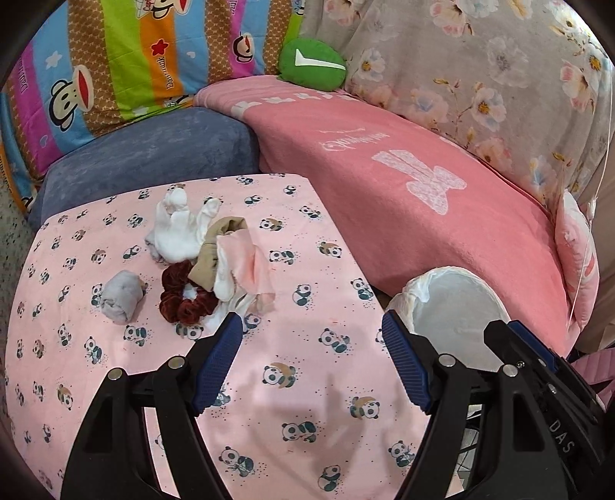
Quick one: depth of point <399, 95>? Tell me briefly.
Close to 86.9 centimeters.
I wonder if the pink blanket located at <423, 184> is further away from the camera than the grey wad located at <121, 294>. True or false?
true
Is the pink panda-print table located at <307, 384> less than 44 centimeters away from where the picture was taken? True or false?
true
